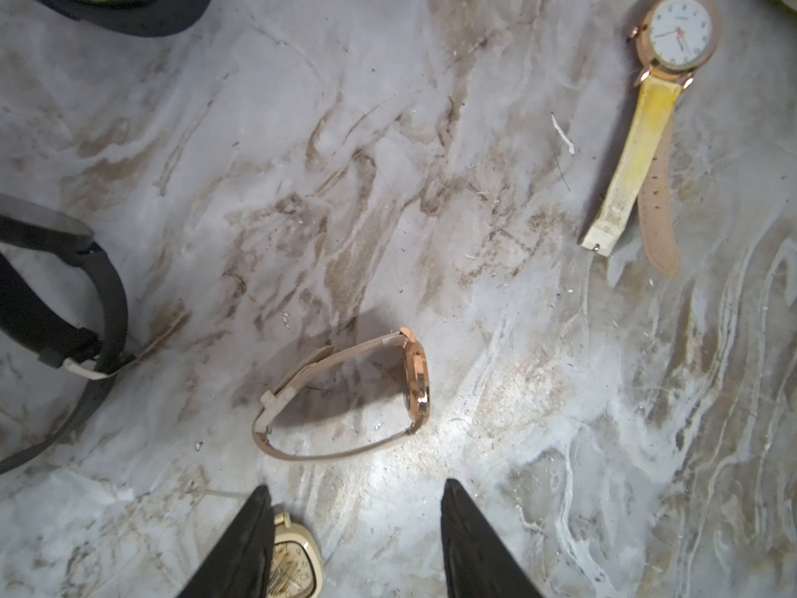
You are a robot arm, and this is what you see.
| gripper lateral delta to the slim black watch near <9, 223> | Left: 0.102m. |
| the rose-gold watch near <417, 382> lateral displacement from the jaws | Right: 0.024m. |
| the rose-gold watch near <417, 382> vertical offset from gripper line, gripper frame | Up: 0.010m. |
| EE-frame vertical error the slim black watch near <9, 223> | Up: 0.065m. |
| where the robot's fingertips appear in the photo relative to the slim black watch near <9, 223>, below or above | Below. |
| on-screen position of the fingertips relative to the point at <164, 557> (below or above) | Above. |
